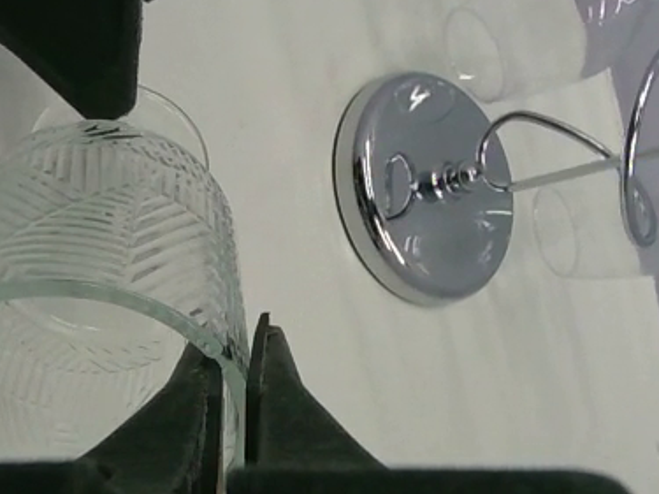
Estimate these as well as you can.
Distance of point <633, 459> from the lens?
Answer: ~57.4cm
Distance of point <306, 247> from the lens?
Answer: ~38.0cm
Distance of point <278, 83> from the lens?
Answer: ~38.4cm
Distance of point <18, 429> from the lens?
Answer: ~16.1cm
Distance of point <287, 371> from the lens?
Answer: ~11.6cm
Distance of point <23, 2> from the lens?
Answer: ~13.7cm
